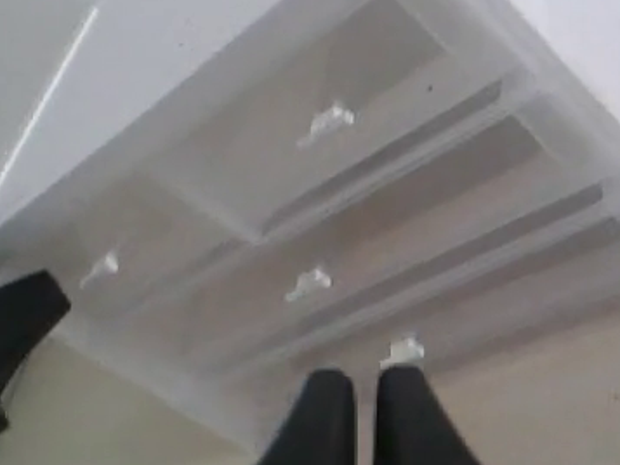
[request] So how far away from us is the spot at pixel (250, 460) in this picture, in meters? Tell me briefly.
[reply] In camera coordinates, the spot at pixel (250, 460) has a depth of 0.615 m.
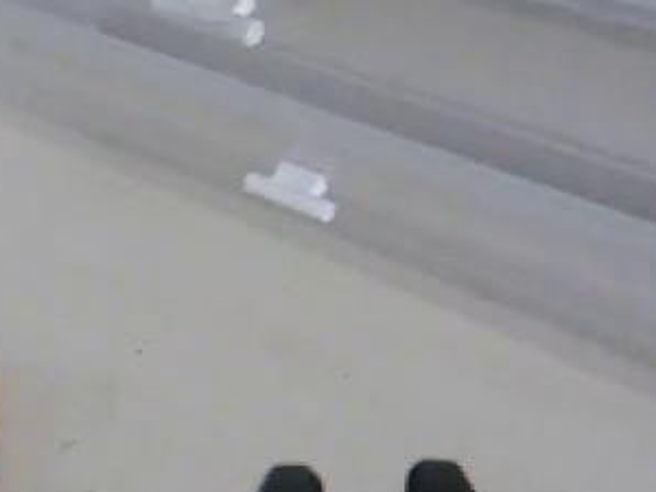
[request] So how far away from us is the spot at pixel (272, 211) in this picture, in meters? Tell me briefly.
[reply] In camera coordinates, the spot at pixel (272, 211) has a depth of 0.355 m.
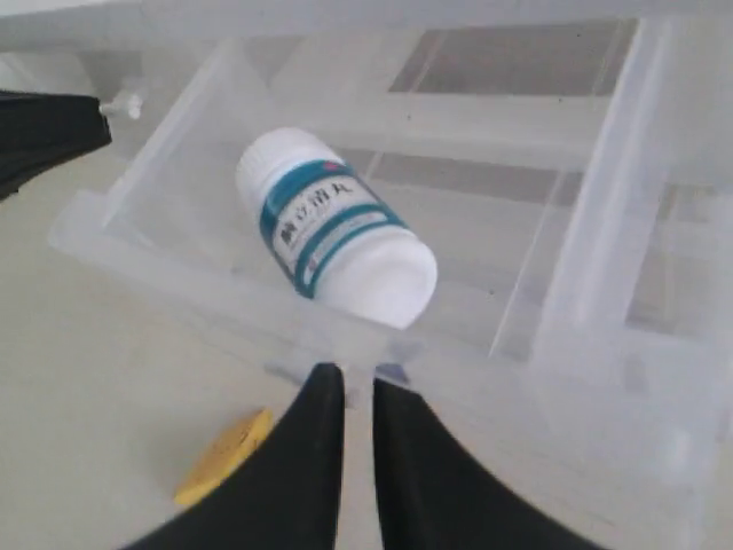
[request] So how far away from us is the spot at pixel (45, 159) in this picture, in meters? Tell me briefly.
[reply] In camera coordinates, the spot at pixel (45, 159) has a depth of 0.288 m.
